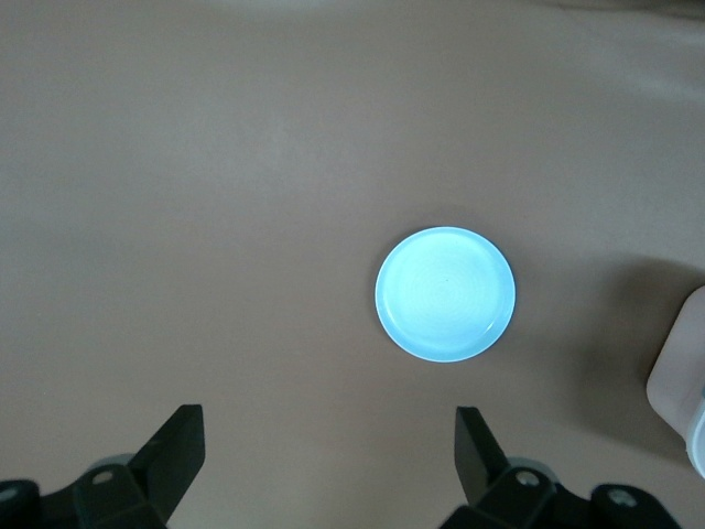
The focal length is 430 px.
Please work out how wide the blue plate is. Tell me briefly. Looks like 185 mm.
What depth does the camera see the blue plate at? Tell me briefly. 587 mm, roughly.
